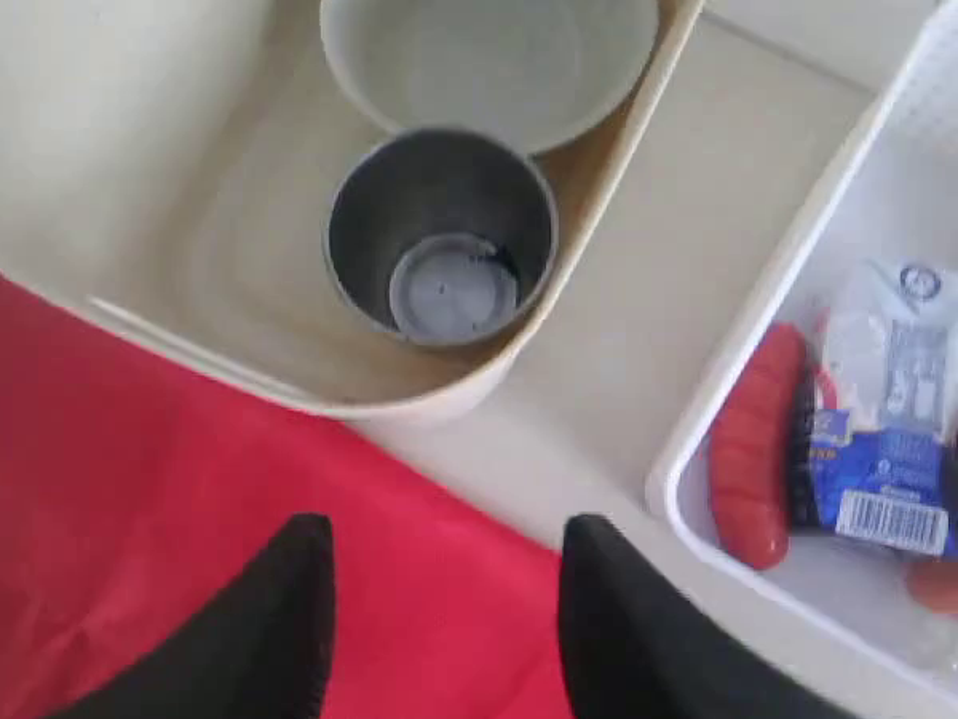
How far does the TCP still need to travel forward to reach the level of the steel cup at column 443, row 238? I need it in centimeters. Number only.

22.6

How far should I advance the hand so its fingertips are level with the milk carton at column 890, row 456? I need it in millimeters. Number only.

130

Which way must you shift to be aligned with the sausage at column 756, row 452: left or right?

right

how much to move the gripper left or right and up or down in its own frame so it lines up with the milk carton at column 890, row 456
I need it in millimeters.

146 to the right; 49 down

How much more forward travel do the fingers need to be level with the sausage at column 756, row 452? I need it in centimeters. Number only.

15.2

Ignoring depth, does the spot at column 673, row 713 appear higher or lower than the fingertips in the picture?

lower

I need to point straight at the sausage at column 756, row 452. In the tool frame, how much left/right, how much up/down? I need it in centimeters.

11.3 to the right; 6.0 down

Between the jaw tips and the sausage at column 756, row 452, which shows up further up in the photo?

the sausage at column 756, row 452

